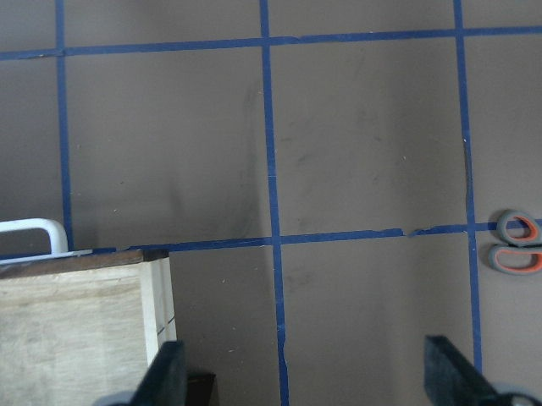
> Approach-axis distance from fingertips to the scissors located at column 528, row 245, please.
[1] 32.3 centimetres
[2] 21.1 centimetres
[1] 32.3 centimetres
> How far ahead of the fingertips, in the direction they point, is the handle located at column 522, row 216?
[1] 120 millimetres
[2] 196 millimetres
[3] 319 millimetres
[3] 319 millimetres
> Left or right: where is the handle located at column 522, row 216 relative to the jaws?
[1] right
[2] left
[1] right
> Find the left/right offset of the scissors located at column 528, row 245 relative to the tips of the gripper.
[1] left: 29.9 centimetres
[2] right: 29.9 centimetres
[2] right: 29.9 centimetres
